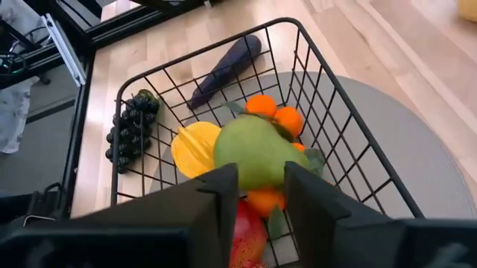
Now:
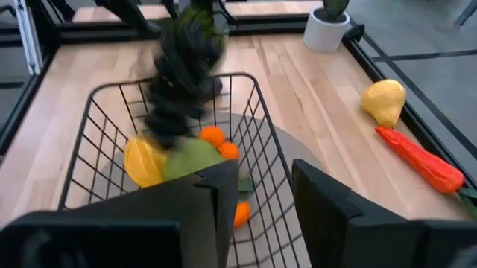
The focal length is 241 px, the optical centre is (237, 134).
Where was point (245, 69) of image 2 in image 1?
[282, 14]
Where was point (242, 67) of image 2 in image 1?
[278, 12]
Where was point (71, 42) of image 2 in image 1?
[104, 44]
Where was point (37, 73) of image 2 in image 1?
[83, 83]
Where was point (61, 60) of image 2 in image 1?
[99, 65]
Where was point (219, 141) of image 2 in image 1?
[271, 111]
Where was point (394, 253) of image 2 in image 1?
on the gripper
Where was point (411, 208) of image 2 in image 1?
out of view
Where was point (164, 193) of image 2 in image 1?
on the gripper
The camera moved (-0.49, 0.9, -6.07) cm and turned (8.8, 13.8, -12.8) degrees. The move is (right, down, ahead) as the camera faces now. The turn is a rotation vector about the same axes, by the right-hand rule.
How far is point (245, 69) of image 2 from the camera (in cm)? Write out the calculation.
Same point in image 1: (282, 14)
Lens distortion: small
Without the rotation = (282, 14) rotated by (-8.8, -13.8, 12.8) degrees = (242, 65)
Disparity in y = 65 - 69 = -4 px, too small to triangulate
Depth ≈ 56.9 cm
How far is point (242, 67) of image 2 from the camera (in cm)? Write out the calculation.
Same point in image 1: (278, 12)
Lens distortion: small
Without the rotation = (278, 12) rotated by (-8.8, -13.8, 12.8) degrees = (239, 62)
Disparity in y = 62 - 67 = -5 px, too small to triangulate
Depth ≈ 57.5 cm
